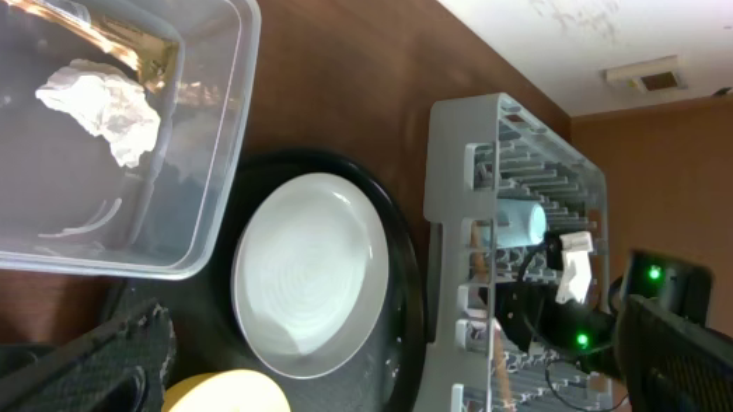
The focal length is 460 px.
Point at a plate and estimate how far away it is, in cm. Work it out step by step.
Pixel: (310, 257)
Endpoints: (309, 174), (309, 377)
Span in the image = 377 - 174 = 203 px
Actual span ≈ 18.7 cm
Distance from the camera = focal length * actual span / span in the image = 460 * 18.7 / 203 = 42.4 cm
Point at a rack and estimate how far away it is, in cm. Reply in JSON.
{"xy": [544, 178], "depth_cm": 80.6}
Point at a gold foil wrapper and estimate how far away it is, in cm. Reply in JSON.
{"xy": [146, 52], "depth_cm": 31.5}
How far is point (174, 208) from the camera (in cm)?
29.4
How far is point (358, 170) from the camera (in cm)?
48.1
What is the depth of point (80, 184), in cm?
29.7
